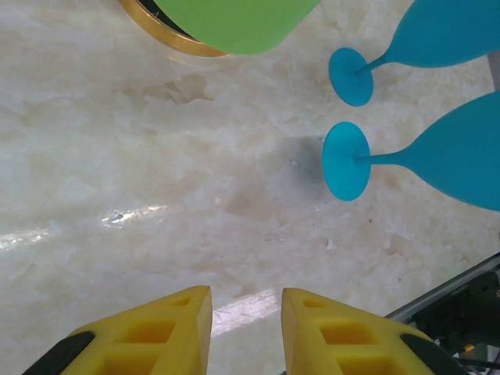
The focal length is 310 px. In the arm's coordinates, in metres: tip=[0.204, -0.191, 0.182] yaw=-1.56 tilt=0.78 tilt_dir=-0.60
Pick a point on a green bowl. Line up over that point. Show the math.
Green bowl: at (234, 19)
Going straight down, the gripper lands at: (139, 262)
Offset right in the picture: about -0.001 m
Offset up in the picture: about 0.103 m
Picture right, in the arm's axes = (cos(yaw), sin(yaw)) = (cos(-1.56), sin(-1.56)) = (0.011, -1.000)
Picture up, in the arm's axes = (-sin(yaw), cos(yaw)) = (1.000, 0.011)
Move = offset right * picture right + offset up * picture up = -0.001 * (0.011, -1.000) + 0.103 * (1.000, 0.011) = (0.103, 0.002) m
New position = tip + move = (0.204, -0.191) + (0.103, 0.002) = (0.307, -0.189) m
Distance to move = sqrt(0.103^2 + 0.002^2) = 0.103 m
Lined up before the move (within 0.02 m)? 0.103 >= 0.02, so no
